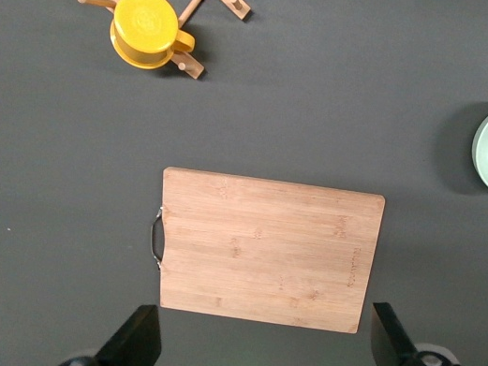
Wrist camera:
**Turning the photo upside down by flipping it top to bottom, on which side would the yellow cup appear, left or right?**
left

**Should the camera swing left or right to bring the yellow cup toward the centre of the view?**
left

